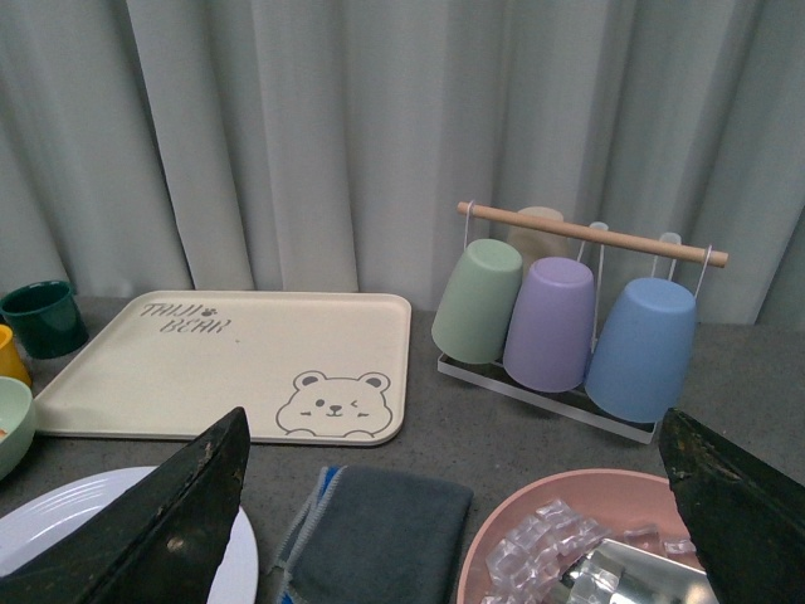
Operator: how far do the fingers have to go forward to get to the plate at [54, 515]
Robot: 0.184 meters
Operator: Which way to the plate at [54, 515] from the tool tip, left or right?
Robot: Left
Operator: Which vertical way does the arm shift, in its camera's picture, to aim straight at the plate at [54, 515]?
Robot: Down
